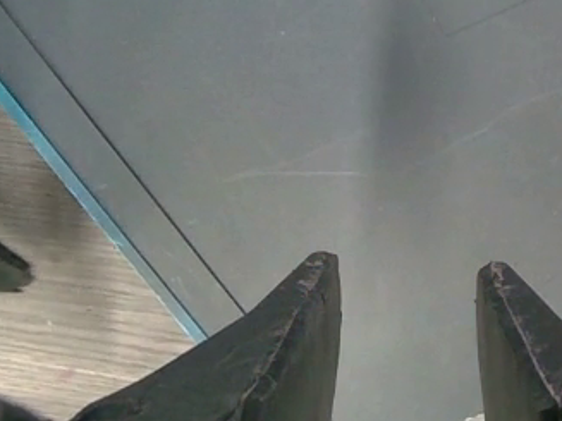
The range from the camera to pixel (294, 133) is 22.8 cm.
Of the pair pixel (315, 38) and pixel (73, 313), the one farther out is pixel (73, 313).
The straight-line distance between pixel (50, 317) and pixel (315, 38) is 16.4 cm.
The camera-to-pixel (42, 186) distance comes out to 29.7 cm.
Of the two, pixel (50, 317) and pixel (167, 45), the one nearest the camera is pixel (167, 45).
